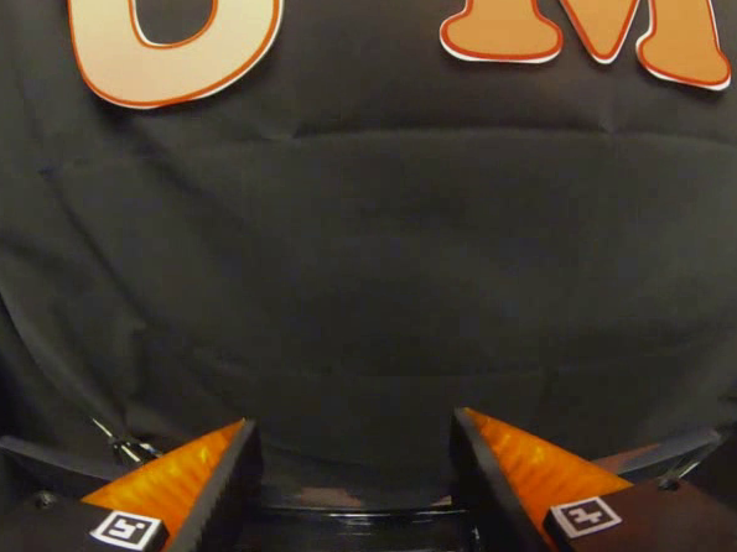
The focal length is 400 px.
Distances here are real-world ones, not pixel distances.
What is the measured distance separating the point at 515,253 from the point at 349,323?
22.9cm

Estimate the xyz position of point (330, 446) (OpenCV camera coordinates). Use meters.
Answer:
(-0.066, 0.354, 0.658)

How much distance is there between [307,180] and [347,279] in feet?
0.467

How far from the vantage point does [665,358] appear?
20.80 inches

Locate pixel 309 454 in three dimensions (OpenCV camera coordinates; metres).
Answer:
(-0.108, 0.391, 0.679)

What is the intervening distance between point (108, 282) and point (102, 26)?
42.3cm

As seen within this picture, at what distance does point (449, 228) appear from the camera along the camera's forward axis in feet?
1.420

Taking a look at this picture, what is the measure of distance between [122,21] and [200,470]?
1.616 ft

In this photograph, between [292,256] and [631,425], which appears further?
[631,425]

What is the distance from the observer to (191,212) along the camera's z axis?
438mm

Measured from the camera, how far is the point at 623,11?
266 millimetres

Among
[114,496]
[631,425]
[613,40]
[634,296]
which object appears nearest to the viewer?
[114,496]

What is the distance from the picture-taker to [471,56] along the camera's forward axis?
0.325 metres

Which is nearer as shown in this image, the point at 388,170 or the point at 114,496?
the point at 114,496

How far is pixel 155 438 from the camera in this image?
2.170ft

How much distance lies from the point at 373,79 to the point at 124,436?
2.726ft

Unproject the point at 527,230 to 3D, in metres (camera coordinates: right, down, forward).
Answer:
(0.182, -0.057, 0.429)

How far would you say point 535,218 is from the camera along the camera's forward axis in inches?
16.57

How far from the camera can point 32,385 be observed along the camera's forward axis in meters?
0.485

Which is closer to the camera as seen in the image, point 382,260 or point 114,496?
point 114,496

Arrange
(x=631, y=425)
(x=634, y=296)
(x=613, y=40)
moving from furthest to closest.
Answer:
(x=631, y=425) > (x=634, y=296) > (x=613, y=40)

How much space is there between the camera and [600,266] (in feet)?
1.473

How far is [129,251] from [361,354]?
0.359 meters
